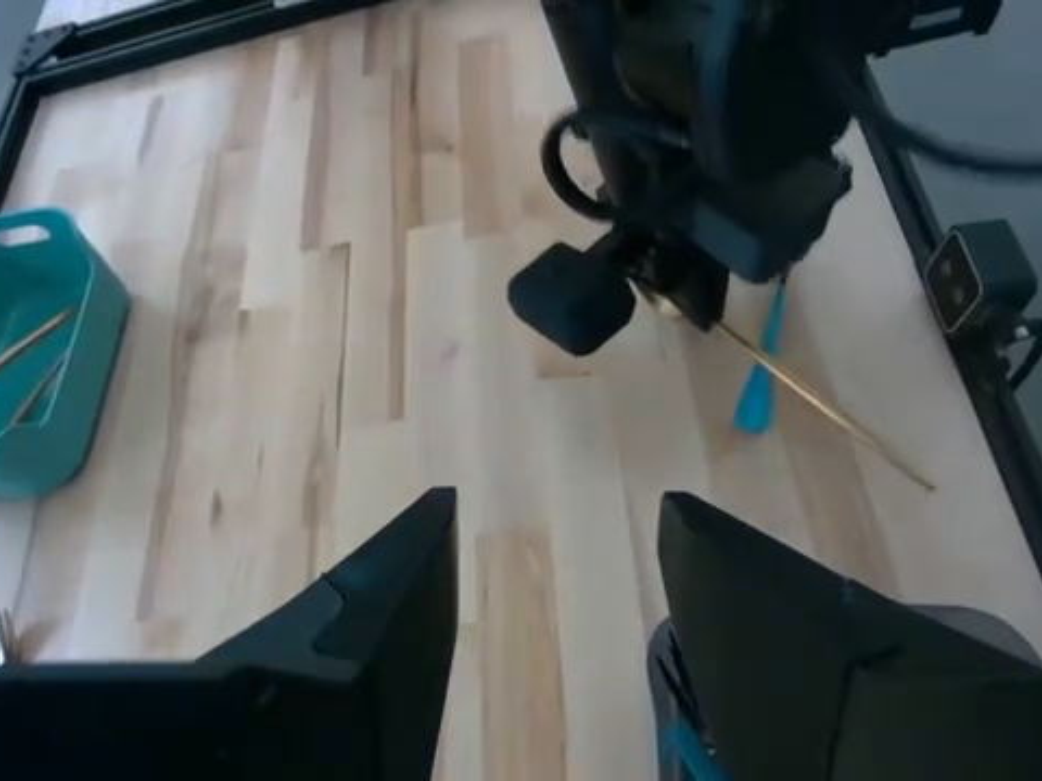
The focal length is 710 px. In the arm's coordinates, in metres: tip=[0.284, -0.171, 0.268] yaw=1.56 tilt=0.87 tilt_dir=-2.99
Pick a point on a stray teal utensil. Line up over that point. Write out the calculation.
Stray teal utensil: at (754, 413)
Where the gripper would land: (626, 700)
Offset right in the image ≈ 0.084 m
Offset up in the image ≈ 0.146 m
Image right, in the arm's axes = (cos(yaw), sin(yaw)) = (cos(1.56), sin(1.56)) = (0.011, 1.000)
Image up, in the arm's axes = (-sin(yaw), cos(yaw)) = (-1.000, 0.011)
Move = offset right * image right + offset up * image up = 0.084 * (0.011, 1.000) + 0.146 * (-1.000, 0.011) = (-0.145, 0.086) m
Goal = tip + move = (0.284, -0.171) + (-0.145, 0.086) = (0.139, -0.085) m
Length of the move = sqrt((-0.145)^2 + 0.086^2) = 0.169 m
Lined up already (within 0.02 m)? 0.169 >= 0.02, so no
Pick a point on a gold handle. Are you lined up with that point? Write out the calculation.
Gold handle: at (763, 359)
Where the gripper would land: (626, 700)
Offset right in the image ≈ 0.094 m
Offset up in the image ≈ 0.180 m
Image right, in the arm's axes = (cos(yaw), sin(yaw)) = (cos(1.56), sin(1.56)) = (0.011, 1.000)
Image up, in the arm's axes = (-sin(yaw), cos(yaw)) = (-1.000, 0.011)
Move = offset right * image right + offset up * image up = 0.094 * (0.011, 1.000) + 0.180 * (-1.000, 0.011) = (-0.179, 0.096) m
Goal = tip + move = (0.284, -0.171) + (-0.179, 0.096) = (0.105, -0.075) m
Length of the move = sqrt((-0.179)^2 + 0.096^2) = 0.203 m
Lined up (within 0.02 m)? 0.203 >= 0.02, so no
